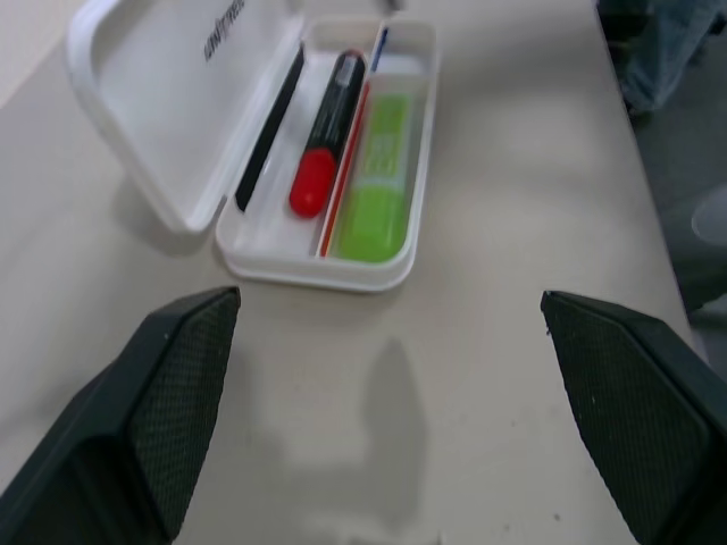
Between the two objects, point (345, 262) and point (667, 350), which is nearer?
point (667, 350)

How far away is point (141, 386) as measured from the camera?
61 millimetres

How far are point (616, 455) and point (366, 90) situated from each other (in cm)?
23.5

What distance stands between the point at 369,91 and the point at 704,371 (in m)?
0.233

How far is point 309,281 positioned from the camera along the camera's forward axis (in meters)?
0.197

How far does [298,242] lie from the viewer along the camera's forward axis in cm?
22.4

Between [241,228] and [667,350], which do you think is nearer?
[667,350]

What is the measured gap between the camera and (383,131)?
237 mm

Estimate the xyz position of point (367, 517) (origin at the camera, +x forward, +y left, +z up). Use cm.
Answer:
(16.0, -0.2, -8.8)

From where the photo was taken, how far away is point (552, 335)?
0.334 ft

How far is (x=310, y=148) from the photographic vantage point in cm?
23.5

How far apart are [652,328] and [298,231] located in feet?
0.578

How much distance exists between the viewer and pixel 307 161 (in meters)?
0.229

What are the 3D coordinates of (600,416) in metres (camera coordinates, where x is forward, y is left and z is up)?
(0.080, -0.043, -0.026)

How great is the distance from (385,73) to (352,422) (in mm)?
204

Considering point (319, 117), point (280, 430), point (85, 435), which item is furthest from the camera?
point (319, 117)

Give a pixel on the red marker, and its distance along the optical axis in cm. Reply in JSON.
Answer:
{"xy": [323, 136], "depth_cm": 23.7}

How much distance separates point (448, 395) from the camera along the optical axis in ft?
0.585
